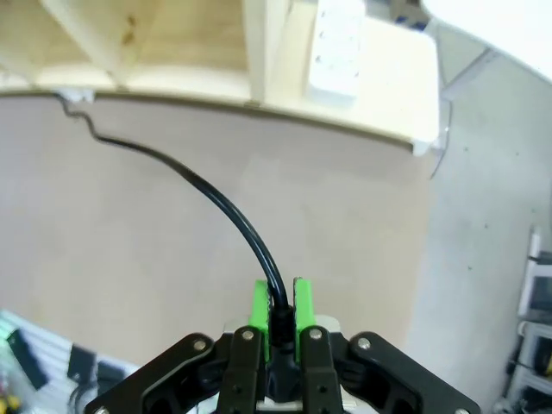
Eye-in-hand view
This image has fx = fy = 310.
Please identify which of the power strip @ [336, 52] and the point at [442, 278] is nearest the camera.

the power strip @ [336, 52]

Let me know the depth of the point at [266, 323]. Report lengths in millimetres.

I'd estimate 114mm.

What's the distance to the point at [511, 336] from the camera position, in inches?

The depth is 50in.

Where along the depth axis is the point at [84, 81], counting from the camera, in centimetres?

Roughly 37cm from the viewpoint.

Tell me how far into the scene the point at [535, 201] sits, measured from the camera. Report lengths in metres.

I'd estimate 1.37m.

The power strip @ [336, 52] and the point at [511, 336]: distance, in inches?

It comes to 69in.

